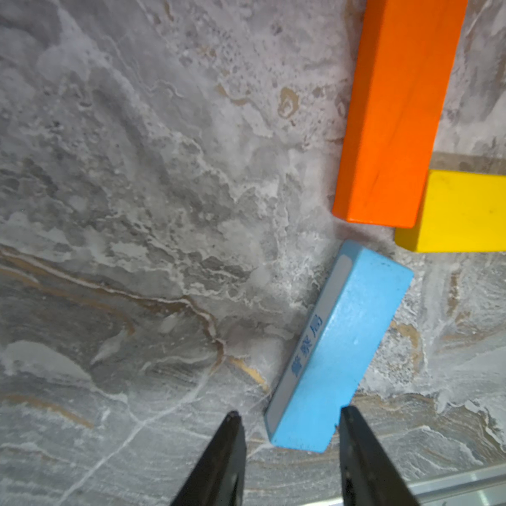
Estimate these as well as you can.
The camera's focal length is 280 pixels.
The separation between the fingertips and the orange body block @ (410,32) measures 0.121 meters.
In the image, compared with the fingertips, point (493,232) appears higher.
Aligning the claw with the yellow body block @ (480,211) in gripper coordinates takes 0.075 meters to the right and 0.053 meters up.
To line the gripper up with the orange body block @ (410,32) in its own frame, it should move 0.036 meters to the right and 0.107 meters up.
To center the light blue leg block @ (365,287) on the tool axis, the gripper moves 0.028 meters to the right and 0.030 meters up.
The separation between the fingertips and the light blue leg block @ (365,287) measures 0.051 meters.
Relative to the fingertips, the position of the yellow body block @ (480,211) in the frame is higher.
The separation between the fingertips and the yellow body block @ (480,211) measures 0.103 meters.
